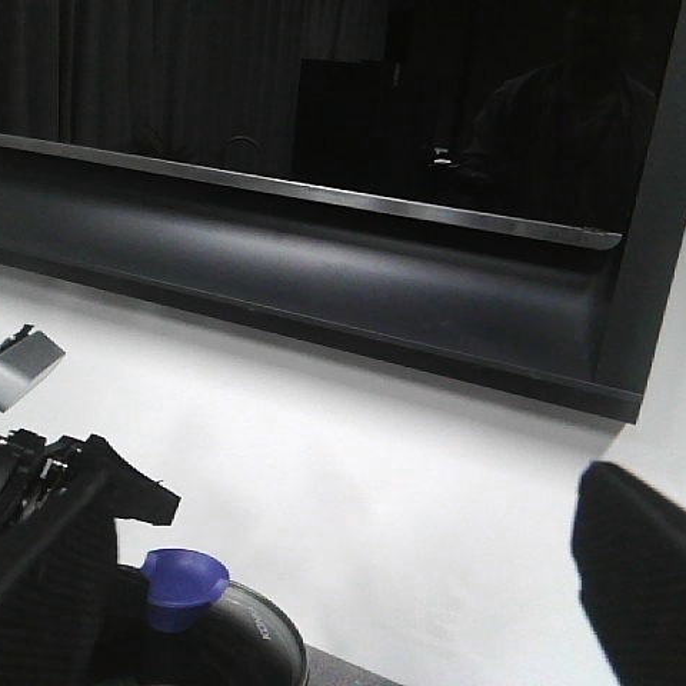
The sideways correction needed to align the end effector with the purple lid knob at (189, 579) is 10 cm to the left.
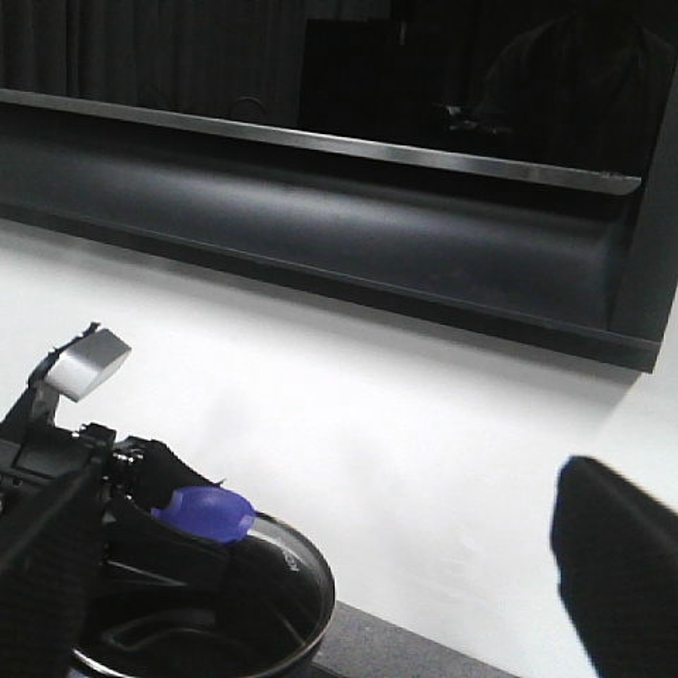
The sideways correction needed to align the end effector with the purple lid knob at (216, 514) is 7 cm to the left.
